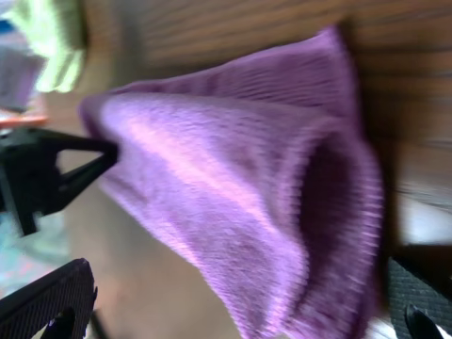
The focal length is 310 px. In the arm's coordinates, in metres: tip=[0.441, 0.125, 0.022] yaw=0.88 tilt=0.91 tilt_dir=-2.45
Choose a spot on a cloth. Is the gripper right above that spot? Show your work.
Cloth: pixel (47, 19)
Spot straight below the gripper: (318, 239)
Error right in the picture ≈ -0.389 m
Error up in the picture ≈ 0.131 m
Picture right, in the arm's axes = (cos(yaw), sin(yaw)) = (cos(0.88), sin(0.88)) = (0.637, 0.771)
Picture up, in the arm's axes = (-sin(yaw), cos(yaw)) = (-0.771, 0.637)
Move = error right · picture right + error up · picture up = -0.389 · (0.637, 0.771) + 0.131 · (-0.771, 0.637) = (-0.349, -0.216) m
Goal = tip + move = (0.441, 0.125) + (-0.349, -0.216) = (0.092, -0.091) m
Length of the move = √((-0.349)² + (-0.216)²) = 0.410 m
Lined up (within 0.02 m)? 0.410 ≥ 0.02, so no
